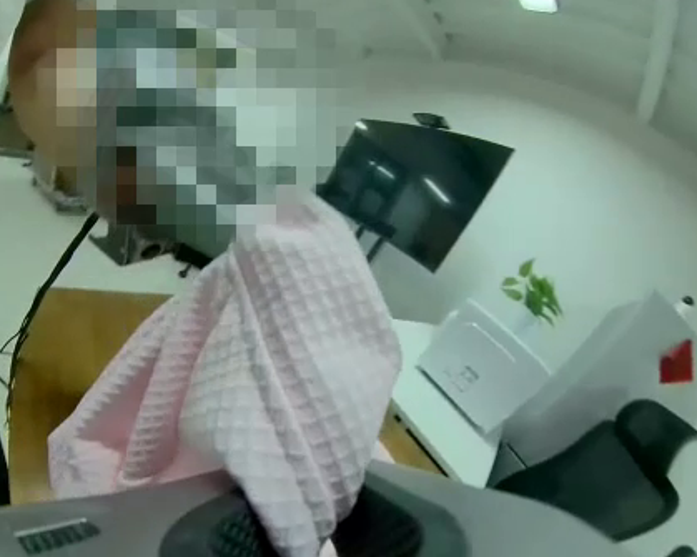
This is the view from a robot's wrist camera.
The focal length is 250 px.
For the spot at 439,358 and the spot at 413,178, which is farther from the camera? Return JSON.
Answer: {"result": "spot at 413,178"}
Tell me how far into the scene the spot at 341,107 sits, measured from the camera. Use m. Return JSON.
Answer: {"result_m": 2.64}
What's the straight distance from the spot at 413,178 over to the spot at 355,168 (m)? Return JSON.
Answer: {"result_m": 0.49}
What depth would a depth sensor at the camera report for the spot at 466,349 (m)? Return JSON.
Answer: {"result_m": 0.66}
